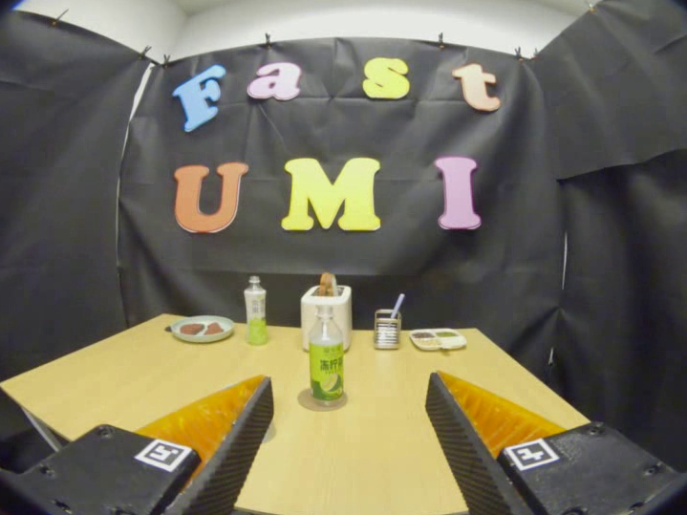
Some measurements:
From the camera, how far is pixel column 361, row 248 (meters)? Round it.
1.09
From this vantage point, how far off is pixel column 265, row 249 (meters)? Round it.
1.10
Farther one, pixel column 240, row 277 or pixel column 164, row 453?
pixel column 240, row 277
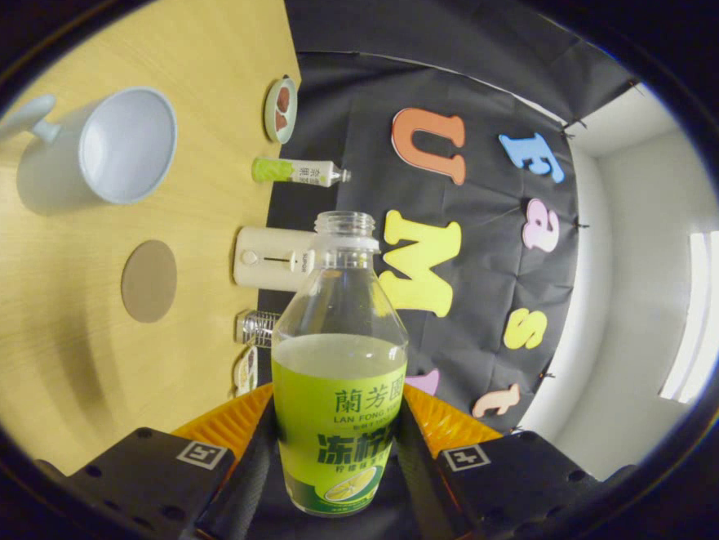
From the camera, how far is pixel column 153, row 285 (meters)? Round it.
0.27
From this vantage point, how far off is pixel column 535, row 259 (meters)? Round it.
0.94
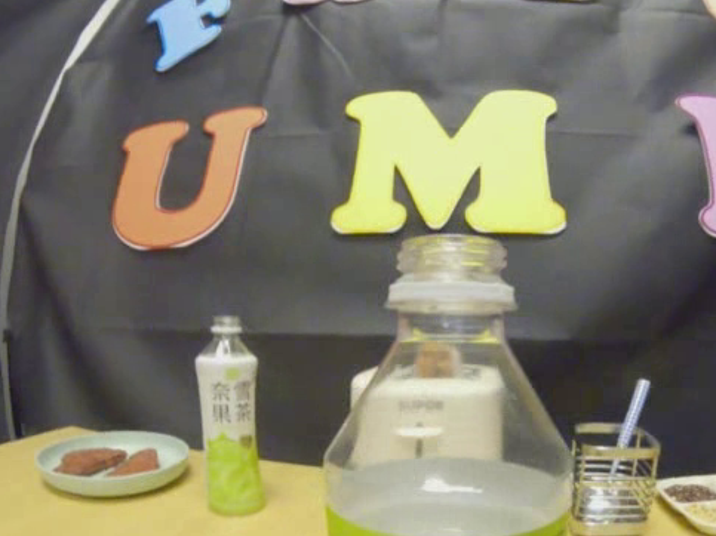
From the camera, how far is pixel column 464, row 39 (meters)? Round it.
0.78
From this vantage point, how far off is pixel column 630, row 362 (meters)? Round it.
0.58
